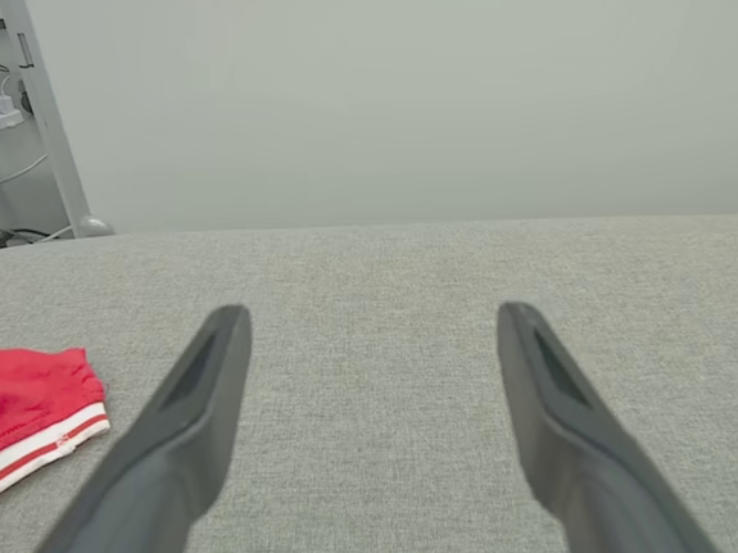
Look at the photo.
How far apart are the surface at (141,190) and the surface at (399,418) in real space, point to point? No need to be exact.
0.53 metres

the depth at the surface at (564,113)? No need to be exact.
0.65 metres

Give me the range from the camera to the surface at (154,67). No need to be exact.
0.63 metres

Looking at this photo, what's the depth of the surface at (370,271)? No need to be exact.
0.40 metres

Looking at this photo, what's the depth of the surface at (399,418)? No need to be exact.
0.29 metres

